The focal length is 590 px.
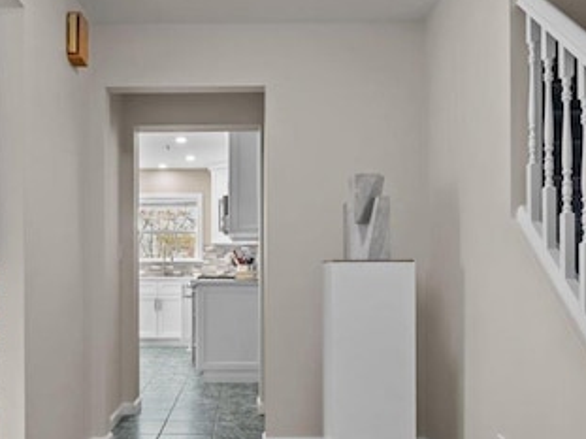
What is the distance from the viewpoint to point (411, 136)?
12.1 feet

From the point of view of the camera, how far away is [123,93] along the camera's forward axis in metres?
3.78

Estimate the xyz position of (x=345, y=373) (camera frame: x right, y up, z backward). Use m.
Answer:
(0.25, -0.75, -2.80)

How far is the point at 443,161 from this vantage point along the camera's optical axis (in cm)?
337

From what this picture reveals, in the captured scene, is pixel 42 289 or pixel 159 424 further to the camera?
pixel 159 424

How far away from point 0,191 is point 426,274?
2392 millimetres

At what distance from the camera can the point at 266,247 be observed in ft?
11.7

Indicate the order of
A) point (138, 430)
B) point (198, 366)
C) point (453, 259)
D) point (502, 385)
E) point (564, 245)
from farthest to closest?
point (198, 366)
point (138, 430)
point (453, 259)
point (502, 385)
point (564, 245)

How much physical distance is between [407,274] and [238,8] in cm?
180

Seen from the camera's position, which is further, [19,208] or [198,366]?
[198,366]

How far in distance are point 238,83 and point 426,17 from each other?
1.18m

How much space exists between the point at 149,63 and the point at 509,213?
88.9 inches

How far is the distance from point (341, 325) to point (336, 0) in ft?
5.96

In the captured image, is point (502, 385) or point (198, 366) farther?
point (198, 366)

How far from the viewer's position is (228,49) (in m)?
3.62

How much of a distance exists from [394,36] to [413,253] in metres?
1.31

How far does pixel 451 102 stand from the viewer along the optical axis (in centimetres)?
327

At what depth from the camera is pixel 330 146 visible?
3.62 metres

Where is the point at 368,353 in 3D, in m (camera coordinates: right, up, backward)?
(0.35, -0.65, -2.82)

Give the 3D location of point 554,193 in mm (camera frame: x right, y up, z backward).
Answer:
(949, 87, -2273)

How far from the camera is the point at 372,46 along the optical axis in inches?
146

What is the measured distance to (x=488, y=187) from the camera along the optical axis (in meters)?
2.75

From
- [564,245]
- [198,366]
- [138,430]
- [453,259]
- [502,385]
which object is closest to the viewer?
[564,245]
